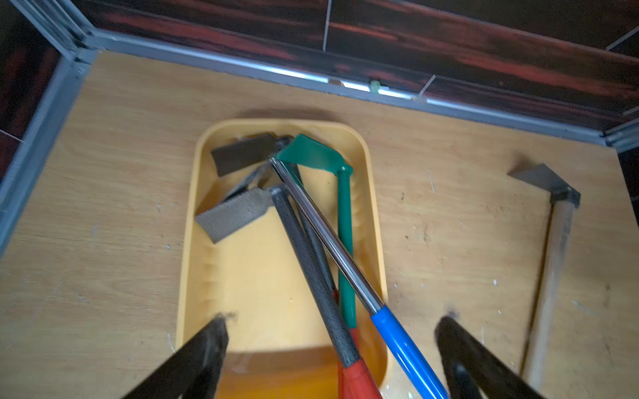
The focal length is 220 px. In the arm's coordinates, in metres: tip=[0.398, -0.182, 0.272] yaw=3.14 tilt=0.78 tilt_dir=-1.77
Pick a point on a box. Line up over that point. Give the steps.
Box: pixel (188, 276)
Where the gripper would land: (294, 289)
Offset right in the picture ≈ -0.128 m
Offset up in the picture ≈ 0.019 m
Picture right, in the arm's axes = (cos(yaw), sin(yaw)) = (cos(3.14), sin(3.14)) = (-1.000, 0.002)
Picture up, in the arm's axes = (-sin(yaw), cos(yaw)) = (-0.002, -1.000)
Move = offset right × picture right + offset up × picture up = -0.128 × (-1.000, 0.002) + 0.019 × (-0.002, -1.000) = (0.128, -0.019) m
New position = tip + move = (0.398, -0.182) + (0.128, -0.019) = (0.526, -0.201) m
Distance to move = √(0.128² + (-0.019)²) = 0.129 m
Already lined up (within 0.02 m)? 0.129 ≥ 0.02, so no
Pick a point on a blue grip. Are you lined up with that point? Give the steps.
Blue grip: pixel (398, 332)
Where the gripper would land: (294, 289)
Offset right in the picture ≈ 0.115 m
Offset up in the picture ≈ -0.040 m
Picture right, in the arm's axes = (cos(yaw), sin(yaw)) = (cos(3.14), sin(3.14)) = (-1.000, 0.002)
Picture up, in the arm's axes = (-sin(yaw), cos(yaw)) = (-0.002, -1.000)
Move = offset right × picture right + offset up × picture up = 0.115 × (-1.000, 0.002) + (-0.040) × (-0.002, -1.000) = (-0.115, 0.040) m
New position = tip + move = (0.398, -0.182) + (-0.115, 0.040) = (0.283, -0.142) m
Distance to move = √((-0.115)² + 0.040²) = 0.122 m
Lined up (within 0.02 m)? 0.122 ≥ 0.02, so no
